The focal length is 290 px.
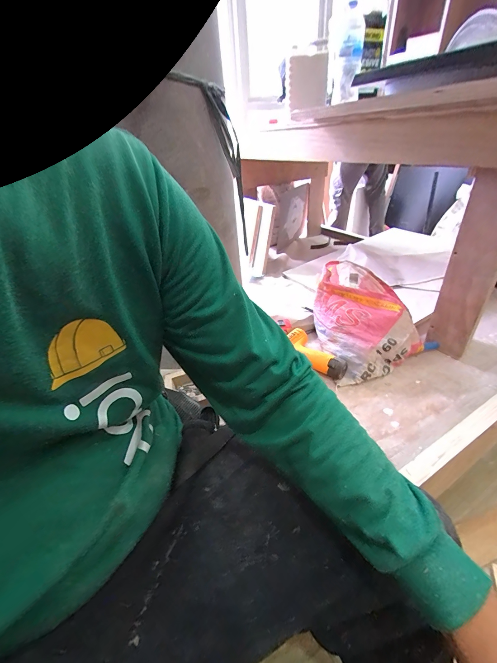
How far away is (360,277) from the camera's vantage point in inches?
34.97

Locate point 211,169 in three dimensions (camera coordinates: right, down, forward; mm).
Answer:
(-74, -328, 602)

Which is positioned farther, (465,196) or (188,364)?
(465,196)

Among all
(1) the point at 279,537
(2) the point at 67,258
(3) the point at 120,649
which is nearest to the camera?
(2) the point at 67,258

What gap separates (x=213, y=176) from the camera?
24.14 inches

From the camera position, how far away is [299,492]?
362mm

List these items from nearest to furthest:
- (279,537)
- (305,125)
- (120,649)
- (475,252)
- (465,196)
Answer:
(120,649) → (279,537) → (475,252) → (305,125) → (465,196)

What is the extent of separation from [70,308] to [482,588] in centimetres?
39.1

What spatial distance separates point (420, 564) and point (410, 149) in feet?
2.642

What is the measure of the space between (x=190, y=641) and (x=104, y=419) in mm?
240

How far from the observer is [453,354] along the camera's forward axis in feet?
2.510

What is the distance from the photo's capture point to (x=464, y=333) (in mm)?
724

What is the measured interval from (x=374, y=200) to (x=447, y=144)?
1650 millimetres

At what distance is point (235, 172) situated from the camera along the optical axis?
60.0cm

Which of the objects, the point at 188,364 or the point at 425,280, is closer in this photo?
the point at 188,364

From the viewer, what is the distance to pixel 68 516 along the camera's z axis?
253 mm

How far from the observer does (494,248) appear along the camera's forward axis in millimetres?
597

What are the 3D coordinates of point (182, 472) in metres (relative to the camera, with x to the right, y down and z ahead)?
(-0.084, 0.183, 0.366)

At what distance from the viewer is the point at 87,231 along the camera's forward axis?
216mm

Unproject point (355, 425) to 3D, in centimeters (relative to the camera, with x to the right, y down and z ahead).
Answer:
(11.7, 10.4, 30.9)

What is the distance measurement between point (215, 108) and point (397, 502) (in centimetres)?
67.8

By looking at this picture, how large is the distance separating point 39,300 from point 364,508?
1.052 feet
